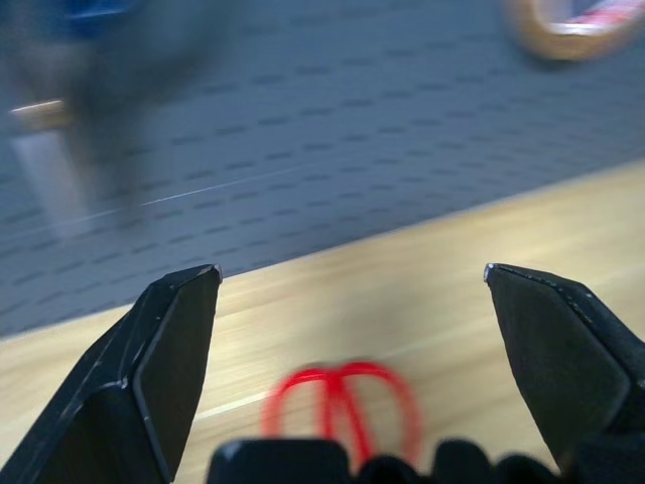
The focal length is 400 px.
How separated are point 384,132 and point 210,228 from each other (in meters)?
0.132

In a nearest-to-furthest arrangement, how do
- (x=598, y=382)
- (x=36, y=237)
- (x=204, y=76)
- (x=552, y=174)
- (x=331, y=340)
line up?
(x=598, y=382), (x=204, y=76), (x=36, y=237), (x=331, y=340), (x=552, y=174)

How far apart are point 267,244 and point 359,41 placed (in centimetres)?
15.5

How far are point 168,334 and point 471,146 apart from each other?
0.902 feet

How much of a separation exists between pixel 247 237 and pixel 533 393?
23.0cm

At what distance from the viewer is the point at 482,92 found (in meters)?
0.257

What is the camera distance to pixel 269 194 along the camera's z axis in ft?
0.865

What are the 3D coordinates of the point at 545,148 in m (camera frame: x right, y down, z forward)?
(0.183, -0.078, 0.322)

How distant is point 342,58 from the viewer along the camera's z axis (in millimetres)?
208

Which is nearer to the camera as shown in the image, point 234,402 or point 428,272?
point 234,402

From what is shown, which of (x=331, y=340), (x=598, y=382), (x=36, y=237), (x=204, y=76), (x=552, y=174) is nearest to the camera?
(x=598, y=382)

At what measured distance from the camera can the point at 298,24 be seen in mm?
188

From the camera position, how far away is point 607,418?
6.4 centimetres

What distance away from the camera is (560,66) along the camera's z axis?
0.261m

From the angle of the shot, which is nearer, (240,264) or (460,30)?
(460,30)

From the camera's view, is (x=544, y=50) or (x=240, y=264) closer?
(x=544, y=50)

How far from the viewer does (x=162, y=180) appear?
22.9cm

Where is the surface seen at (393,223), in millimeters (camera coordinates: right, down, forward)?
(59, -17, 331)

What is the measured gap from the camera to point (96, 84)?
17.5 cm

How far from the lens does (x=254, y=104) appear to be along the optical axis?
0.695 feet

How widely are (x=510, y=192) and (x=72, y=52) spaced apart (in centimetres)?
33.1

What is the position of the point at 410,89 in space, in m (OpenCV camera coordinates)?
(0.053, -0.092, 0.236)

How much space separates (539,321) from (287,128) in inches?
7.15
